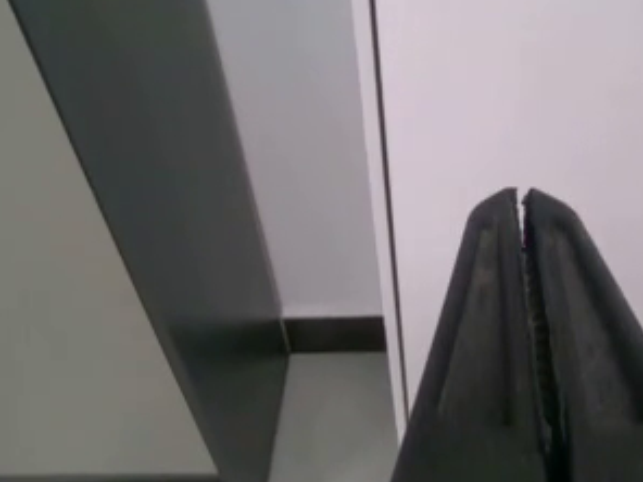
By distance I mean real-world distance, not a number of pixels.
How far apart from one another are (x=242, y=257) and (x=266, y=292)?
0.331ft

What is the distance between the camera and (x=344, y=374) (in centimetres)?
88.1

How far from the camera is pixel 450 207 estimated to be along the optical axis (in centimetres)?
42.8

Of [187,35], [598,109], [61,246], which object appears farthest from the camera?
[187,35]

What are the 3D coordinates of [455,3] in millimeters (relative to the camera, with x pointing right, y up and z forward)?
(66, 117, 342)

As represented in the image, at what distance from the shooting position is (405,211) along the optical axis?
0.435 metres

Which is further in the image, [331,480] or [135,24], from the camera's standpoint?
[331,480]

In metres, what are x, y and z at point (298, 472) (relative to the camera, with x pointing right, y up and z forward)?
(-0.022, -0.253, 0.797)

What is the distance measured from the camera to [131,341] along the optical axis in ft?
1.792

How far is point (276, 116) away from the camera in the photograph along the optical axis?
2.292 feet

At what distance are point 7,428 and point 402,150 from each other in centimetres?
43.0

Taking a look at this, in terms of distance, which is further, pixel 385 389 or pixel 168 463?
pixel 385 389

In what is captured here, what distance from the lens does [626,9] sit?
0.332 m

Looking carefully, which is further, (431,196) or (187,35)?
(187,35)

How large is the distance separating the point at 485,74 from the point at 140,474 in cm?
49.4

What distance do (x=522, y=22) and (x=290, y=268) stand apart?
0.523 meters

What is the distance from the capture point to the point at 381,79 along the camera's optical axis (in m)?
0.377

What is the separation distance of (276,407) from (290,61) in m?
0.402

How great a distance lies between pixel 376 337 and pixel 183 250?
0.366 metres

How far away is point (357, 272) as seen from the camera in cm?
82.2

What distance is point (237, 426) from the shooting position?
69.8cm

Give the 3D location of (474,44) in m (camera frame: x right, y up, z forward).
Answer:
(0.078, 0.101, 0.356)

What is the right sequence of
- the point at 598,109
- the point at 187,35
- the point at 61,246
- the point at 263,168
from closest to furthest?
the point at 598,109 → the point at 61,246 → the point at 187,35 → the point at 263,168
